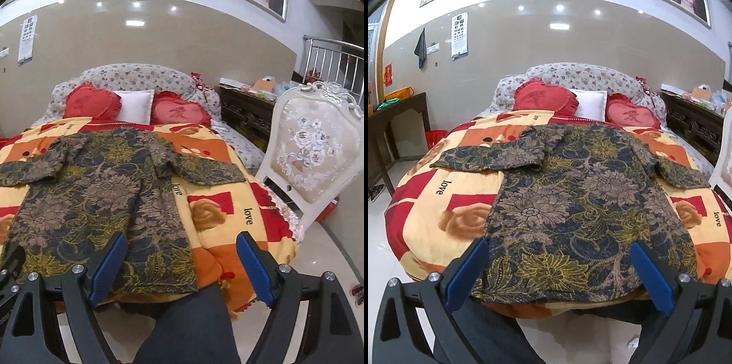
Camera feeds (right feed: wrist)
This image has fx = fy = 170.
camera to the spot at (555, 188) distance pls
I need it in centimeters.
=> 37.6 cm
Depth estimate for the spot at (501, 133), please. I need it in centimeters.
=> 56.5 cm
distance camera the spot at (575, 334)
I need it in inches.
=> 20.0 in
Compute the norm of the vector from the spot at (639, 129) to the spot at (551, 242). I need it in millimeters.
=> 767 mm
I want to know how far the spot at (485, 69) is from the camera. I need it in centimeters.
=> 124.0 cm
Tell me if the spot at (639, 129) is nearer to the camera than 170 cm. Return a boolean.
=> true
